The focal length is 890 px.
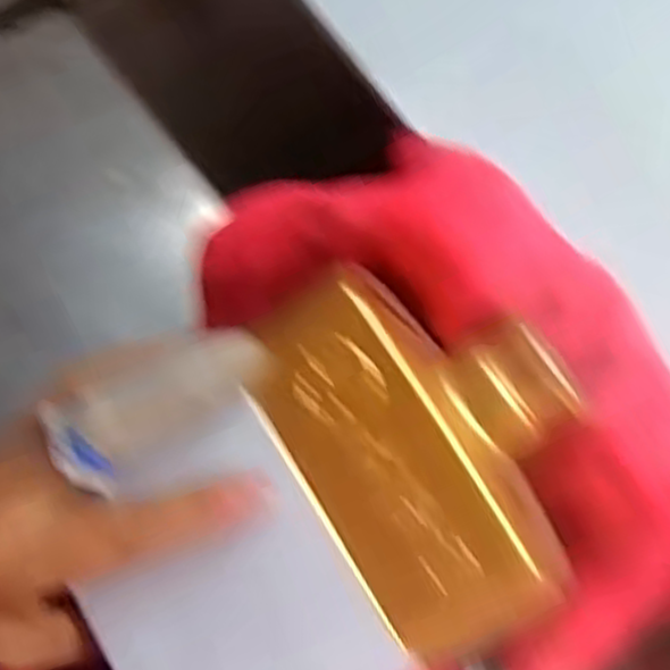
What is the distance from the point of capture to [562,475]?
0.28 m

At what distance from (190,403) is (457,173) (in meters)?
0.11

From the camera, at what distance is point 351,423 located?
254 millimetres

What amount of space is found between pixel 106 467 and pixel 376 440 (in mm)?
80

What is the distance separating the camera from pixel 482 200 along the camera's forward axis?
28.4 cm

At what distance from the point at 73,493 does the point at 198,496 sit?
37 millimetres

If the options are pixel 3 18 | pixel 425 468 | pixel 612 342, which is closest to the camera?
pixel 425 468

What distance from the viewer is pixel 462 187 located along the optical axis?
28.5 centimetres

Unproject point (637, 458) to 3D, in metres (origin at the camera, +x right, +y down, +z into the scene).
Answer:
(0.090, 0.037, 0.269)

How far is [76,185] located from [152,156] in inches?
1.56

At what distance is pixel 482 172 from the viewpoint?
0.934 ft

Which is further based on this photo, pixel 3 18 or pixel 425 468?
pixel 3 18

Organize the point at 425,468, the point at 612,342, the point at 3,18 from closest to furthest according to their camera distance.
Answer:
the point at 425,468 → the point at 612,342 → the point at 3,18

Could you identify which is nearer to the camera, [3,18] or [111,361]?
[111,361]

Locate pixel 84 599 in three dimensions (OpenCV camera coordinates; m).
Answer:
(-0.076, 0.080, 0.263)

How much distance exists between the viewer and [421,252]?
0.29 meters

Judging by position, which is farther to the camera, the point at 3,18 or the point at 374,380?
the point at 3,18

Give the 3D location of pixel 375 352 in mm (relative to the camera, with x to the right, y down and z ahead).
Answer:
(11, 5, 255)

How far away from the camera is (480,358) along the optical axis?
0.26m

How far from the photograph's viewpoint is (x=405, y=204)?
290 millimetres

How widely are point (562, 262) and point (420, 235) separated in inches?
1.75

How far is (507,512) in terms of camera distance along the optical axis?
24.6cm
